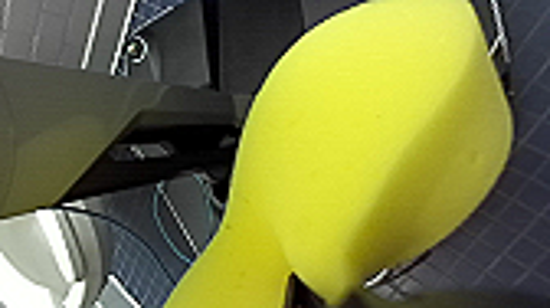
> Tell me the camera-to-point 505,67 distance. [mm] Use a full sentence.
Point 505,67 sits 498 mm from the camera.
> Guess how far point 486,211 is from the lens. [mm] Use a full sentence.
Point 486,211 sits 544 mm from the camera.
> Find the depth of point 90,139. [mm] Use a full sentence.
The range from the camera to point 90,139 is 162 mm.
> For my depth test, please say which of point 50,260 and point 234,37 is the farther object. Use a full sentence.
Checking point 50,260 against point 234,37, the farther from the camera turns out to be point 50,260.
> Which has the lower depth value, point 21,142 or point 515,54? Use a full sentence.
Out of point 21,142 and point 515,54, closest to the camera is point 21,142.
